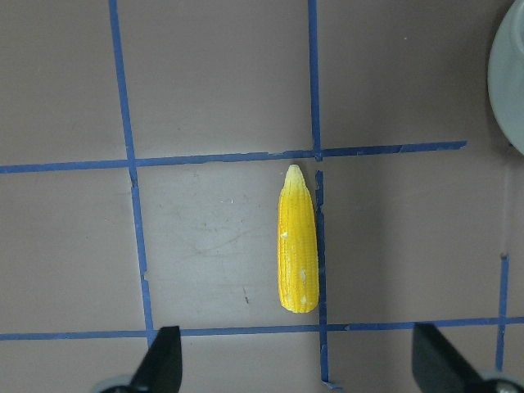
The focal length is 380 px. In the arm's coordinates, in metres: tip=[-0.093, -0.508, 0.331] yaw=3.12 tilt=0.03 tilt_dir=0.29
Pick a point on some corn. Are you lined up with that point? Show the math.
Corn: pixel (297, 254)
Spot straight below the gripper: (282, 215)
Gap right in the image ≈ 0.017 m
Gap up in the image ≈ -0.046 m
Image right, in the arm's axes = (cos(yaw), sin(yaw)) = (cos(3.12), sin(3.12)) = (-1.000, 0.022)
Image up, in the arm's axes = (-sin(yaw), cos(yaw)) = (-0.022, -1.000)
Move = gap right × image right + gap up × image up = 0.017 × (-1.000, 0.022) + (-0.046) × (-0.022, -1.000) = (-0.016, 0.046) m
New position = tip + move = (-0.093, -0.508) + (-0.016, 0.046) = (-0.109, -0.462) m
Distance to move = √((-0.016)² + 0.046²) = 0.049 m
Lined up (within 0.02 m)? 0.049 ≥ 0.02, so no
